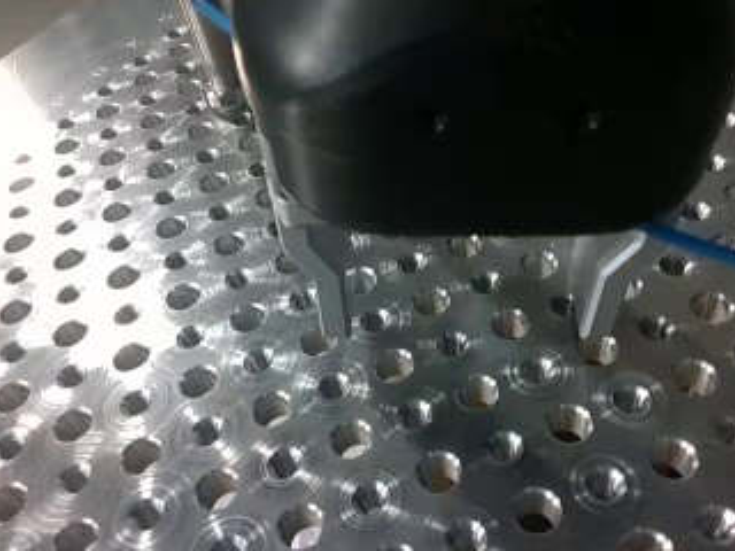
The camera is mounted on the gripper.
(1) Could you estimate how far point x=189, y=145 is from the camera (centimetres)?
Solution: 22.7 cm
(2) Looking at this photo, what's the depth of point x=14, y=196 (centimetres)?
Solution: 22.4 cm
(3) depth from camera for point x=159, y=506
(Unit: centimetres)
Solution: 14.3 cm
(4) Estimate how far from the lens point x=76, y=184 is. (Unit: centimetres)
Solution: 22.3 cm
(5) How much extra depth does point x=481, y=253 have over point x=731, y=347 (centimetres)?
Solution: 3.0 cm
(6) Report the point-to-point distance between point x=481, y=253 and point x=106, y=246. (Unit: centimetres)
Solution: 10.4 cm
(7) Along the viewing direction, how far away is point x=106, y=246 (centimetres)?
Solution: 20.0 cm
